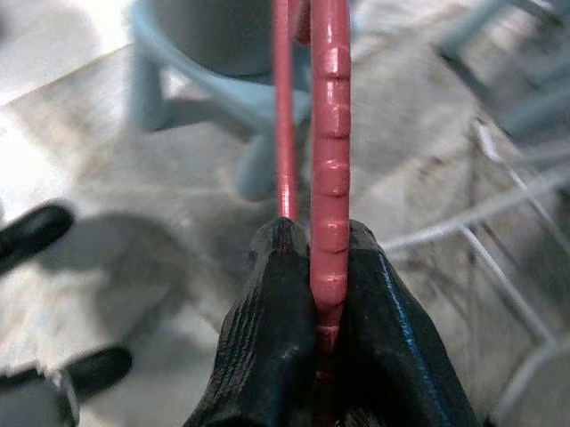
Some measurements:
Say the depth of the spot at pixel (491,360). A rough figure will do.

about 89 cm

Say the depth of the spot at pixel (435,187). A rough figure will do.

about 96 cm

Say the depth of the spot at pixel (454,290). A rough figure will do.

about 90 cm

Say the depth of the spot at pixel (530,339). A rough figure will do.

about 94 cm

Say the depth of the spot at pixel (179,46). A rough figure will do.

about 48 cm

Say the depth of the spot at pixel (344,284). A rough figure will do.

about 6 cm

